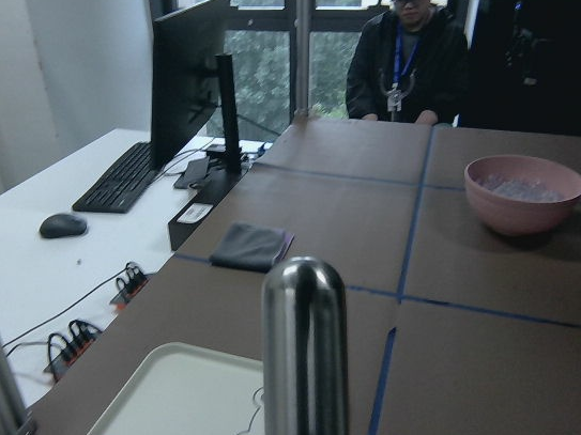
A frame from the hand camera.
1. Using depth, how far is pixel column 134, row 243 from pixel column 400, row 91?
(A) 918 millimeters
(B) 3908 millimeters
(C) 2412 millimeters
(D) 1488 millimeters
D
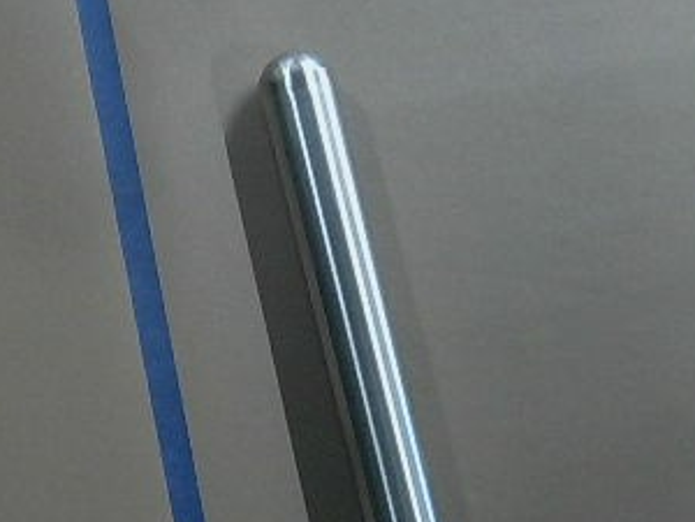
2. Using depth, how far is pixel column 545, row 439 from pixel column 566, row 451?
8 millimeters
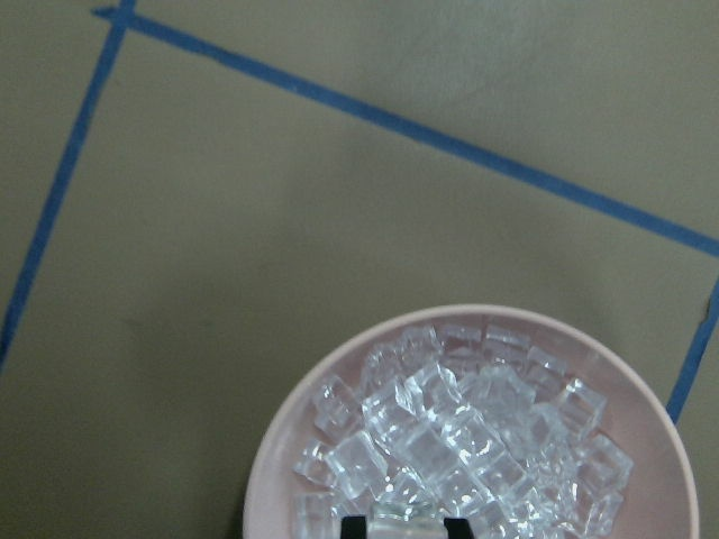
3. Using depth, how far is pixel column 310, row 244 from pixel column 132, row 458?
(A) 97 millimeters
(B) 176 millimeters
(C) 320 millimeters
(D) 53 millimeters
B
